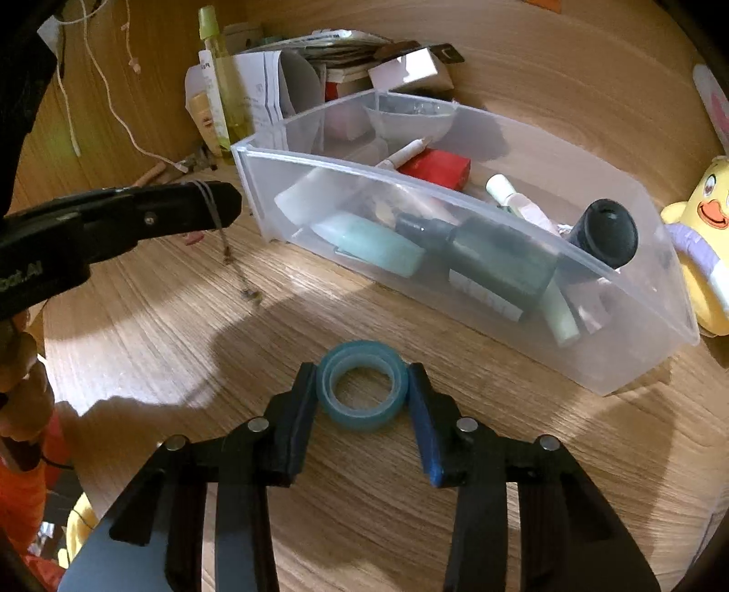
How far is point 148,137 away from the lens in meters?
0.272

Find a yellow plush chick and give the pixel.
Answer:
(706, 236)

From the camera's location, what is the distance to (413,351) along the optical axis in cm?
13.9

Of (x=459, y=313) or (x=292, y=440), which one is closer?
(x=292, y=440)

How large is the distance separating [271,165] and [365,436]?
141 millimetres

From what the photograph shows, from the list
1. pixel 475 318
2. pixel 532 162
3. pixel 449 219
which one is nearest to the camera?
pixel 449 219

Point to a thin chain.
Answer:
(228, 247)

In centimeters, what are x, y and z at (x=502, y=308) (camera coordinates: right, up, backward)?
(6.6, -0.3, -11.8)

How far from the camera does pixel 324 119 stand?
6.97 inches

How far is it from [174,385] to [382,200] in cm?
14.7

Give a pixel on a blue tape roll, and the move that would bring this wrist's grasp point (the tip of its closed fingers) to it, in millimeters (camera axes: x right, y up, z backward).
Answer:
(356, 415), offset (-2, -8, 24)

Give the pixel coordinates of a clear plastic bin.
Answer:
[615,355]

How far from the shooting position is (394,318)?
0.151 meters

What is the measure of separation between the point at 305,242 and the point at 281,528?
0.164 m

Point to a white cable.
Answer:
(114,113)

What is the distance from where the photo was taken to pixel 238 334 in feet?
0.490

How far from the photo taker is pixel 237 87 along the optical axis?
228mm

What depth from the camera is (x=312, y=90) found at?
22.6cm

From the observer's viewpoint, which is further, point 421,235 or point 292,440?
point 421,235

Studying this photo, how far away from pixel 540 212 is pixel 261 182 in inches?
7.80

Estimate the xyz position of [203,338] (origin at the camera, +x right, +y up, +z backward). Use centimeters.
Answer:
(-9.3, -2.2, -14.9)

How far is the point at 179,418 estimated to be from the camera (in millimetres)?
118
